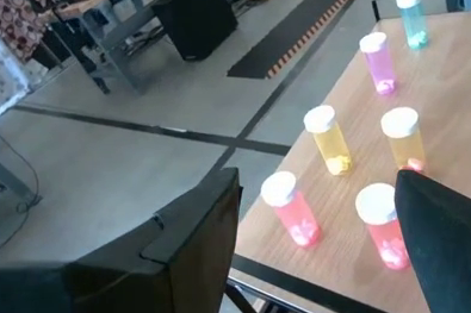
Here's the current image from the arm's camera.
Which side edge of the frame is the yellow bottle located at (320, 123) farthest from: right or left?
left
Reading this photo left to right like a line of text, which comes first, the pink-lilac bottle located at (373, 44) or the pink bottle located at (283, 196)?
the pink bottle
Going sideways from the right border of the picture to the pink bottle located at (283, 196), would the path cross the pink-lilac bottle located at (373, 44)'s horizontal position?
yes
Suppose the yellow bottle located at (320, 123) and a cup placed at the exact middle of the image trade positions. Which way does the cup travel, right or left?
right
